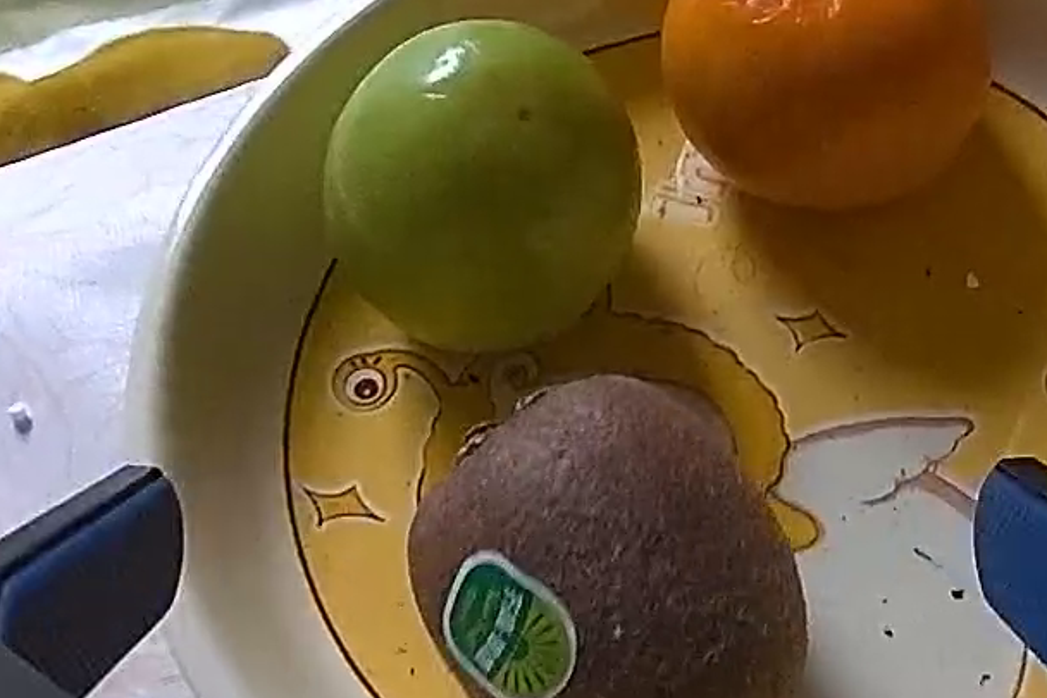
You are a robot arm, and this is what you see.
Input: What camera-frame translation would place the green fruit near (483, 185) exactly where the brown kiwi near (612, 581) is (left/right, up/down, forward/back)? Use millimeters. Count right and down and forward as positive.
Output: [19, 51, -39]
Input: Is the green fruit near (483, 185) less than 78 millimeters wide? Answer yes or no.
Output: Yes
